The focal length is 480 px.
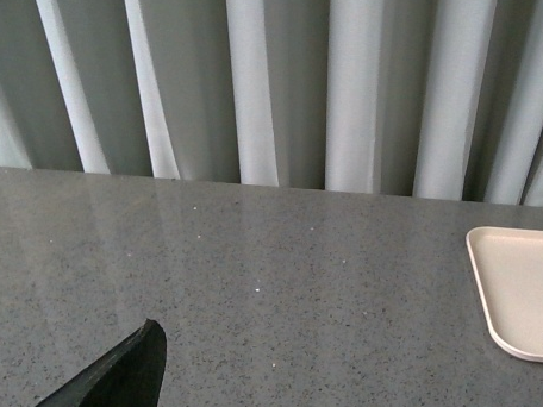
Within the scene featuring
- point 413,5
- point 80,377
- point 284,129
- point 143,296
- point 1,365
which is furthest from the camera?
point 284,129

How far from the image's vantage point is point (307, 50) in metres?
0.638

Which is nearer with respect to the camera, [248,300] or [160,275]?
[248,300]

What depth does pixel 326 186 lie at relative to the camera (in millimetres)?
720

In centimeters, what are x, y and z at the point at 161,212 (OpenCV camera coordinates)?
(-14.6, 1.3, 65.1)

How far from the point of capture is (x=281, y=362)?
0.402 metres

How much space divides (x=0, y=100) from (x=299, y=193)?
0.458m

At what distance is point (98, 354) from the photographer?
16.51 inches

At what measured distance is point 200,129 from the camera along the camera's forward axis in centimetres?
71.8

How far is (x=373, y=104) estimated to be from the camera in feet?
2.026

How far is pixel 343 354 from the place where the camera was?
1.337ft

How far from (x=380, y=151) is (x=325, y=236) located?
0.520 feet

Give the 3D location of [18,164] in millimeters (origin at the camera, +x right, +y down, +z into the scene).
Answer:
(-404, -61, 800)

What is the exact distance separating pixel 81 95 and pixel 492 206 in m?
0.597

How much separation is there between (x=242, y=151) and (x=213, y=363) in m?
0.370

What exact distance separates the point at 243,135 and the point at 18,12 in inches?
13.64

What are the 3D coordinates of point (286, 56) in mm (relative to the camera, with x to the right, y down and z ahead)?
(20, -188, 625)

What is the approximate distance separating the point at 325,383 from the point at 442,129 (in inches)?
15.44

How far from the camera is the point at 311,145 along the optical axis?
704 millimetres

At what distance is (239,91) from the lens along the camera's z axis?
2.138 ft

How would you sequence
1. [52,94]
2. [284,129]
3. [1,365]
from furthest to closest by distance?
1. [52,94]
2. [284,129]
3. [1,365]

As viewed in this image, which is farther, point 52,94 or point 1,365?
point 52,94

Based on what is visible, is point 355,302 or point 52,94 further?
point 52,94
